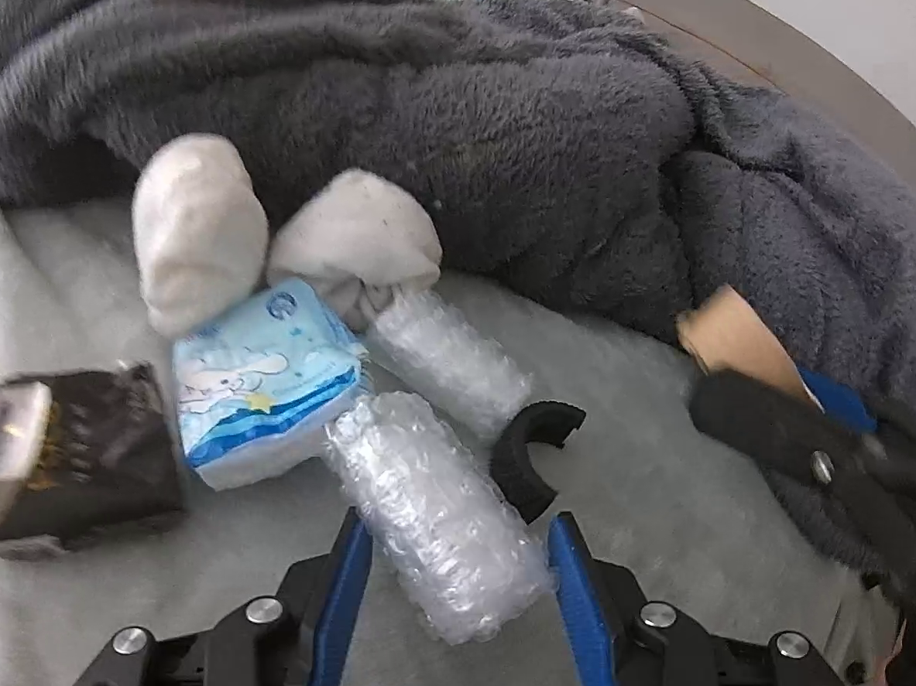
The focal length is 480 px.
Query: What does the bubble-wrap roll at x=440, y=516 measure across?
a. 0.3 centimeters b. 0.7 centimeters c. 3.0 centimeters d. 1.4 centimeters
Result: c. 3.0 centimeters
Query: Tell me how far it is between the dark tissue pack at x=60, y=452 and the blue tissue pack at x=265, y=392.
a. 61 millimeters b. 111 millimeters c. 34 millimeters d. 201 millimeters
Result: a. 61 millimeters
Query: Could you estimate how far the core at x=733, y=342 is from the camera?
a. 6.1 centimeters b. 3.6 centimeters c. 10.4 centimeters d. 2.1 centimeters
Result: c. 10.4 centimeters
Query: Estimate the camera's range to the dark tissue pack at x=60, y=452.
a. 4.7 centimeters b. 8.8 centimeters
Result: b. 8.8 centimeters
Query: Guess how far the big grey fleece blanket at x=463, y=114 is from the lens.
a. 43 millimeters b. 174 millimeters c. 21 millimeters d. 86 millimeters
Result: b. 174 millimeters
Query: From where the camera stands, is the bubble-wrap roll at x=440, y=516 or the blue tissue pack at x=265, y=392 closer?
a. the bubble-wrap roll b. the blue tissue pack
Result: a. the bubble-wrap roll
